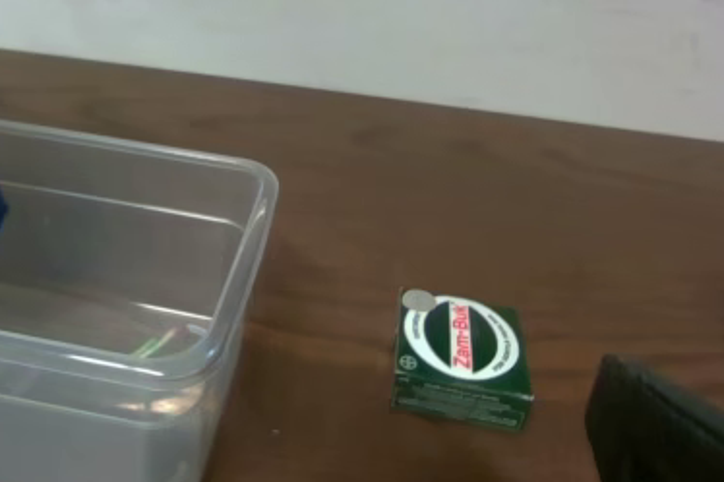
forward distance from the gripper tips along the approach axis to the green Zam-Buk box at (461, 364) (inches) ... 6.2
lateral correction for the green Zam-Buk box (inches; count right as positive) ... 3.4
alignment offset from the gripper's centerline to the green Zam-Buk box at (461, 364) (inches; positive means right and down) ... [3.4, 5.2]
